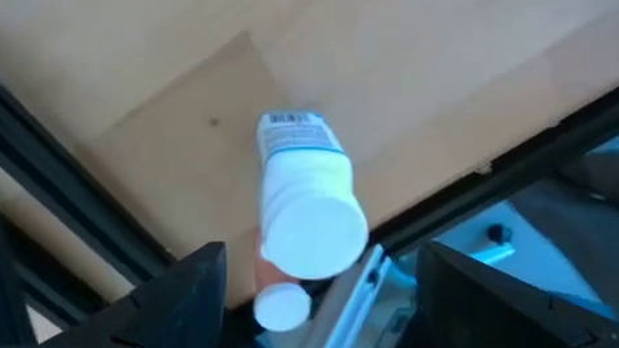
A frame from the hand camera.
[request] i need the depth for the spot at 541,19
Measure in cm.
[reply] 22.6 centimeters.
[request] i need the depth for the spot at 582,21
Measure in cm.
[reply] 23.0 centimeters.
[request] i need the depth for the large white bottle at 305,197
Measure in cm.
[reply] 15.9 centimeters.
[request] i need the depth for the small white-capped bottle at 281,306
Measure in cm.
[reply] 20.6 centimeters.
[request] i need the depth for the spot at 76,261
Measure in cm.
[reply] 23.8 centimeters.
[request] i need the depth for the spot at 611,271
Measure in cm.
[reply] 71.0 centimeters.
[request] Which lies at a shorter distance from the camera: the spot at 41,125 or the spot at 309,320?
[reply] The spot at 41,125.
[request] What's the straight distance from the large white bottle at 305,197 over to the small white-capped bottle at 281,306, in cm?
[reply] 7.4 centimeters.
